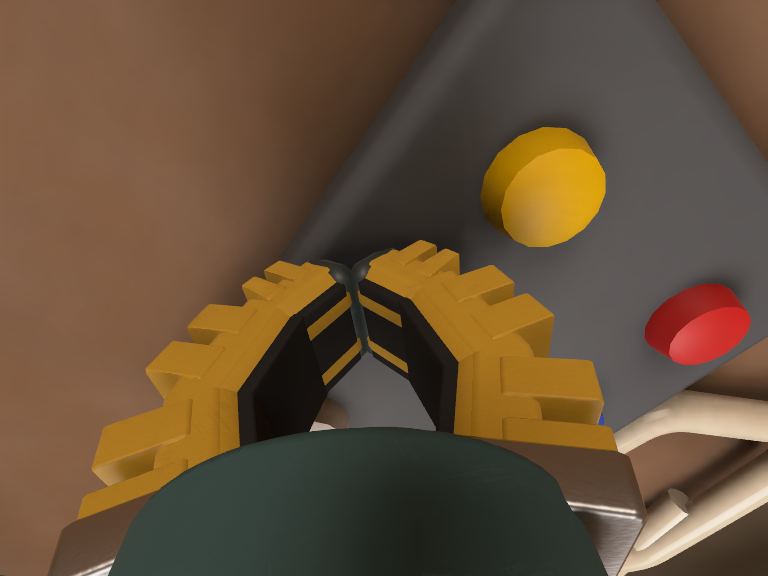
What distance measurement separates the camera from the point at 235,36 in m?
0.11

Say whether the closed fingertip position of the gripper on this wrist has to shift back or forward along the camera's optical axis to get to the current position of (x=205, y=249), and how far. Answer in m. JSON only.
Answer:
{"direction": "forward", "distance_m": 0.029}

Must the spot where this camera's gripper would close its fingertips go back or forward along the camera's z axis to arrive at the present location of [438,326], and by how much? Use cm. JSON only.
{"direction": "back", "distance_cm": 3.2}

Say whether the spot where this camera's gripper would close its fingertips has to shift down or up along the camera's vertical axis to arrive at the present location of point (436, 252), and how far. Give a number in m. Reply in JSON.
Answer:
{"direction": "up", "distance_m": 0.017}

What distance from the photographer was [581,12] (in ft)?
0.29

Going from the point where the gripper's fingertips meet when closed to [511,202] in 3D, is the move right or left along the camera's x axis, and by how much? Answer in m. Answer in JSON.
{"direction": "right", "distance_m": 0.040}

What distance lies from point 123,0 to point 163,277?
3.44 inches

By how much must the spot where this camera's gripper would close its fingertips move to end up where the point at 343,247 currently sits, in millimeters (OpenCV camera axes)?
(-5, -19, 1)

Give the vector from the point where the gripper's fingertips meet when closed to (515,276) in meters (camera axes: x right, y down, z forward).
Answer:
(0.051, -0.011, 0.013)

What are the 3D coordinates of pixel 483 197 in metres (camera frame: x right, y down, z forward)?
(0.028, -0.026, 0.112)

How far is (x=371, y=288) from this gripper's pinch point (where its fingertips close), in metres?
0.02

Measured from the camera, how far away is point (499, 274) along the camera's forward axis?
9.4cm

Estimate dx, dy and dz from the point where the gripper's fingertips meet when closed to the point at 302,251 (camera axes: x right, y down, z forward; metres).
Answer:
(-0.018, -0.019, 0.005)

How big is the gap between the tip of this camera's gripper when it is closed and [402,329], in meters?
0.02

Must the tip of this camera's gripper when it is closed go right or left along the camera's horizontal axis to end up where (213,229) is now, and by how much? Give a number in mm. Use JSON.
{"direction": "left", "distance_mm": 54}

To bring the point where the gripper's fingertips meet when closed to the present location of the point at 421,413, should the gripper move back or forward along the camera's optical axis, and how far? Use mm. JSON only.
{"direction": "forward", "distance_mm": 51}

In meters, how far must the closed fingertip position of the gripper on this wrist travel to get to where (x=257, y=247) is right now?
0.06

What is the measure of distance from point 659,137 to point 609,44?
3.1 centimetres

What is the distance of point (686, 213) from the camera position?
123mm

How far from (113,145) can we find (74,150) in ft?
0.04
